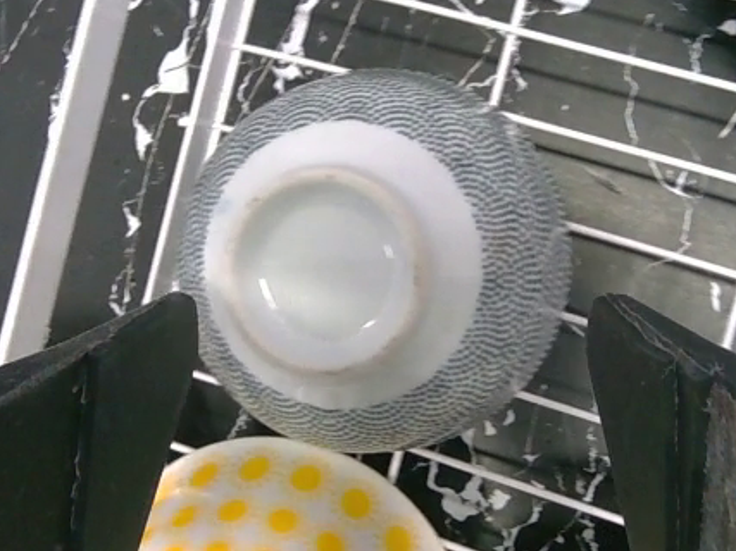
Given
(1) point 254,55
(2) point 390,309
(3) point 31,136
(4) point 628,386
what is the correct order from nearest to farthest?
(4) point 628,386
(2) point 390,309
(1) point 254,55
(3) point 31,136

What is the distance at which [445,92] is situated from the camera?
0.17 meters

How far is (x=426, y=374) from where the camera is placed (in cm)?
16.4

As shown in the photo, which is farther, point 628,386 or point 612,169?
point 612,169

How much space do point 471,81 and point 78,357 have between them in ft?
0.60

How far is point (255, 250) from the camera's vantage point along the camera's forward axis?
0.16 m

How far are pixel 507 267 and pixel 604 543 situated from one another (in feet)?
0.46

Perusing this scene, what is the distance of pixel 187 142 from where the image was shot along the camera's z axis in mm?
211

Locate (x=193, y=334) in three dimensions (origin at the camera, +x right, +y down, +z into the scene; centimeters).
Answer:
(-3.7, 1.3, 15.1)

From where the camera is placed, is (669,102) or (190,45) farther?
(190,45)

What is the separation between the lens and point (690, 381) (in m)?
0.09

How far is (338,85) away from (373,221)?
0.04m

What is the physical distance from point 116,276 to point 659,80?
8.76 inches

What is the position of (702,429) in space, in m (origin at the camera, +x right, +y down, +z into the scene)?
(0.046, 0.021, 0.091)

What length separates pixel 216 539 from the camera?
0.620 feet

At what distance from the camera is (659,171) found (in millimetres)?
231

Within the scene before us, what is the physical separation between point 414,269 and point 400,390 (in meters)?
0.03

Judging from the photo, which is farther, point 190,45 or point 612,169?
point 190,45

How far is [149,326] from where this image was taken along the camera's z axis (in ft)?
0.42

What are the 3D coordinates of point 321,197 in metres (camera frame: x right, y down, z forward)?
(-0.010, -0.018, 0.157)

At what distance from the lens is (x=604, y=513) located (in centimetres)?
23.8

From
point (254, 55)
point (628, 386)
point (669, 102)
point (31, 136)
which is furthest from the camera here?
point (31, 136)
